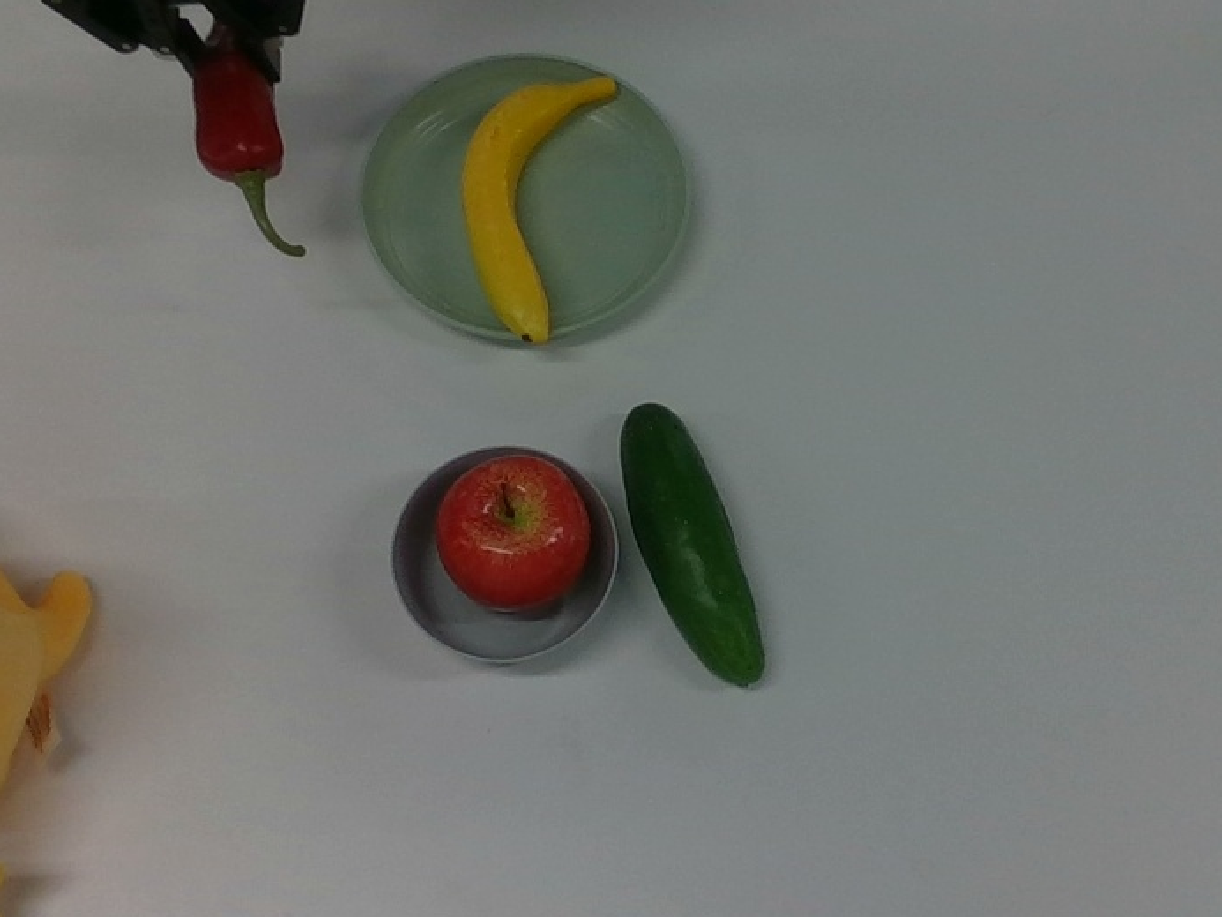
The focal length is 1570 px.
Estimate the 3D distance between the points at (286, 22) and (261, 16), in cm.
1.4
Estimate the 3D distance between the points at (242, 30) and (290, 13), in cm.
3.1
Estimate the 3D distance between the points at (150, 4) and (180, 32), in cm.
5.1
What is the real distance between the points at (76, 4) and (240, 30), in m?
0.08
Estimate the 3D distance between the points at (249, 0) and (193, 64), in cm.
5.3
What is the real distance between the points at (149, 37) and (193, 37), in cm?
3.0
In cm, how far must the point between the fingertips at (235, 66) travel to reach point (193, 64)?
2.6
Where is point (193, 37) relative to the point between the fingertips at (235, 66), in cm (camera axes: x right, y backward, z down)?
-1.9, 1.5, -1.2
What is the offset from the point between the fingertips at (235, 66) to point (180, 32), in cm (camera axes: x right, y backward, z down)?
-2.0, 3.3, -1.1
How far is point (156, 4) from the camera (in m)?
0.78
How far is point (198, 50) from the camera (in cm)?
85.5
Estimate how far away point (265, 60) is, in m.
0.84
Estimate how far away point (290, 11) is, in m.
0.80
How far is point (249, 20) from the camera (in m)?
0.81
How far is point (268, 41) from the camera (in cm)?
83.1
